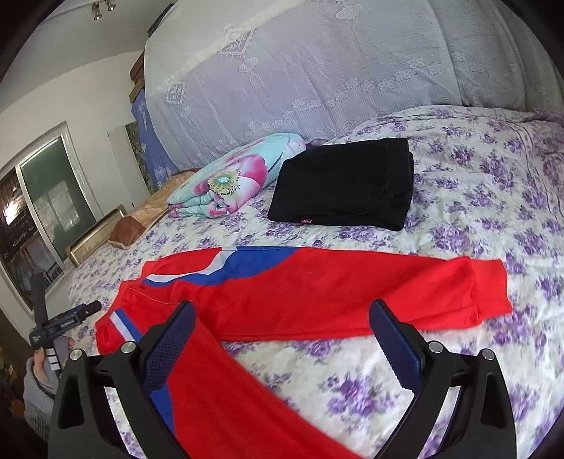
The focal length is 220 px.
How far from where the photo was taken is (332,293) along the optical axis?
243 mm

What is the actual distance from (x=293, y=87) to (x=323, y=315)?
0.752m

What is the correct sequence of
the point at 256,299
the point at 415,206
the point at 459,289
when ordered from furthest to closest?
the point at 415,206 → the point at 256,299 → the point at 459,289

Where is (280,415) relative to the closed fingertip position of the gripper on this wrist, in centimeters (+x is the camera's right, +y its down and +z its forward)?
(-0.3, 10.9, 0.9)

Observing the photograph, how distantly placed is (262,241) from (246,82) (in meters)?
0.693

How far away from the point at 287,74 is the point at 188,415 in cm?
90.3

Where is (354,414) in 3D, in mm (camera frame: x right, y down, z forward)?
(59, 144, 130)

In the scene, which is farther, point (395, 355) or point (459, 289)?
point (459, 289)

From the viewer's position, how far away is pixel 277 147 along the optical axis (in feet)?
2.233

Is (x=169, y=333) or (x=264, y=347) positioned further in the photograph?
(x=264, y=347)

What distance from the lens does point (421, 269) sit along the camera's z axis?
8.15 inches

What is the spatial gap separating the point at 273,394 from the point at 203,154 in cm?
116.8

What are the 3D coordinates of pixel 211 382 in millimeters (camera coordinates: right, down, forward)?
(-75, 148, 182)

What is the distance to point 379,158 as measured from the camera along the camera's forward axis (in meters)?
0.326

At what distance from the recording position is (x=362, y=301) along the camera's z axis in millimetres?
207

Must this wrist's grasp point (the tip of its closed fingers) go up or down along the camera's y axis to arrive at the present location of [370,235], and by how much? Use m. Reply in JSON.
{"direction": "up", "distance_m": 0.045}

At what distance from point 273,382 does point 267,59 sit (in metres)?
0.910

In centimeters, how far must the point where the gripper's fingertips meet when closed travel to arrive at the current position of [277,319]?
12.2

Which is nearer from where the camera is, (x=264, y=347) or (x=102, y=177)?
(x=264, y=347)

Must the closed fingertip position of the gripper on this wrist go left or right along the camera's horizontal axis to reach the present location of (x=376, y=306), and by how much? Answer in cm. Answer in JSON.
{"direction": "right", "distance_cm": 4.6}

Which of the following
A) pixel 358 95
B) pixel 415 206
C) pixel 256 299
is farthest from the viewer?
pixel 358 95

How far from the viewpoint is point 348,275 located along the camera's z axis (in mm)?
260

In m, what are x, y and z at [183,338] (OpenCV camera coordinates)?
(-0.050, 0.048, 0.092)

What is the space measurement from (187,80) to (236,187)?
0.750 meters

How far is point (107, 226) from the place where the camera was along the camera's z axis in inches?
52.86

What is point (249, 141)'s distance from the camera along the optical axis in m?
0.879

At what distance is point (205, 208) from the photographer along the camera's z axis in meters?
0.599
